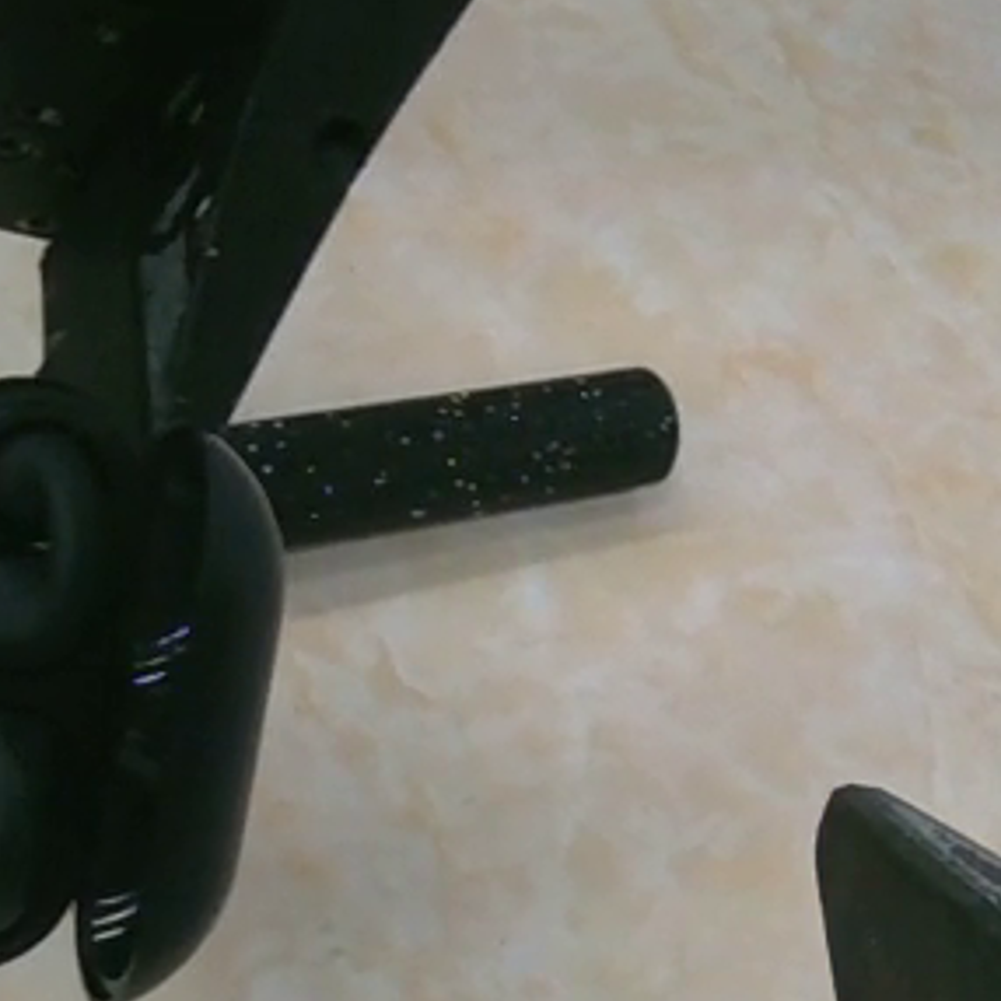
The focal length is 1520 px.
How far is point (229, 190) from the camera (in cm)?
17.1
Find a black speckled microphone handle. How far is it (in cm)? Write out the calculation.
Location: (439, 460)
Opposite edges: (449, 397), (466, 518)
Apparent span = sqrt((466 - 449)^2 + (518 - 397)^2) = 122 px
Actual span ≈ 3.7 cm
Depth = focal length * actual span / apparent span = 1520 * 3.7 / 122 = 46.1 cm
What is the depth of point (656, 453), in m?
0.49
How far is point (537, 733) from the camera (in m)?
0.46
